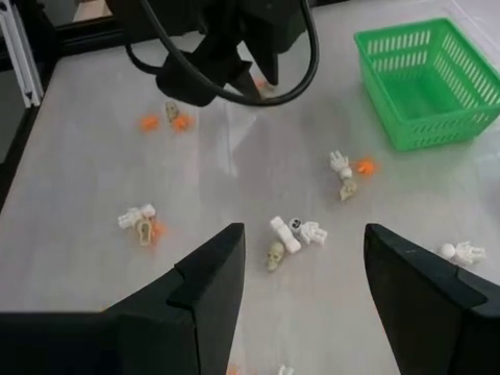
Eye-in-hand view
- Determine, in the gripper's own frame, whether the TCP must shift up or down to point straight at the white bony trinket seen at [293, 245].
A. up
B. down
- B
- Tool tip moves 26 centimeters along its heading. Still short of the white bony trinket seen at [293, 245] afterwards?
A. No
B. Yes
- A
